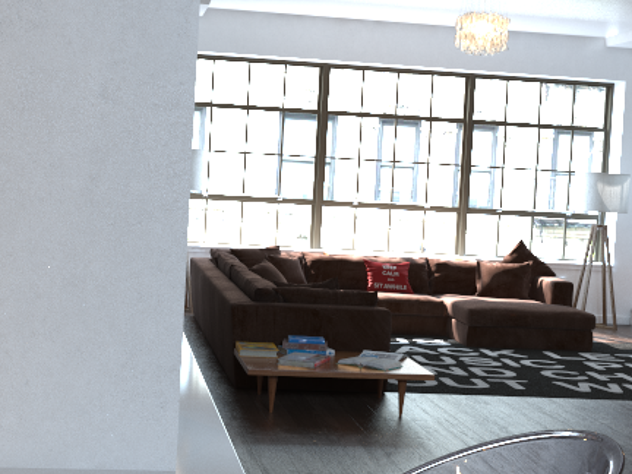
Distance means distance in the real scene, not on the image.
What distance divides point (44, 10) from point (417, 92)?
1157 centimetres

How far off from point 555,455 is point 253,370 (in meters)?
5.35

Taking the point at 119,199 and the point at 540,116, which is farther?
the point at 540,116

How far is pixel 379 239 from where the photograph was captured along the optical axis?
13.7 m

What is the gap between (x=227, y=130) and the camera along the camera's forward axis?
13.3 metres

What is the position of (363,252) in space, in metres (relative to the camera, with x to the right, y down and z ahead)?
(0.49, 0.16, 13.43)

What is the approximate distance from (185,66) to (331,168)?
11.3 metres

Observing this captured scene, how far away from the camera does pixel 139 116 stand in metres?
2.28

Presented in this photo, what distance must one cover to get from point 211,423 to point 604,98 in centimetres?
1185

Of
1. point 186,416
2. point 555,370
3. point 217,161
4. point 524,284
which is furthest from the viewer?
point 217,161

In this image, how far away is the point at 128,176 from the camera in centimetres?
228

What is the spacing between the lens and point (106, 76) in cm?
226

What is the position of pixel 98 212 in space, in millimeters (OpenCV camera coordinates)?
(-381, -42, 2275)

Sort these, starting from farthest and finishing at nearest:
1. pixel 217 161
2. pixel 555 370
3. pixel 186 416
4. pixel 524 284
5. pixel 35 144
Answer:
1. pixel 217 161
2. pixel 524 284
3. pixel 555 370
4. pixel 186 416
5. pixel 35 144

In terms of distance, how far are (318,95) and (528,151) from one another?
7.69ft

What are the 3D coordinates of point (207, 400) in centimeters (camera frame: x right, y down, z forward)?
(-26, 38, 305)

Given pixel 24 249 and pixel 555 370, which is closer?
pixel 24 249

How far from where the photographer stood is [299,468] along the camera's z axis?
617 centimetres

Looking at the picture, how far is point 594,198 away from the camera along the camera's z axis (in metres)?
13.0

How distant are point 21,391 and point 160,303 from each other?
286mm

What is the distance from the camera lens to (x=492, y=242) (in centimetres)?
1388

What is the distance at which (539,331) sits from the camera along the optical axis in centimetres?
1115

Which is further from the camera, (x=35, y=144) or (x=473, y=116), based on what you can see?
(x=473, y=116)
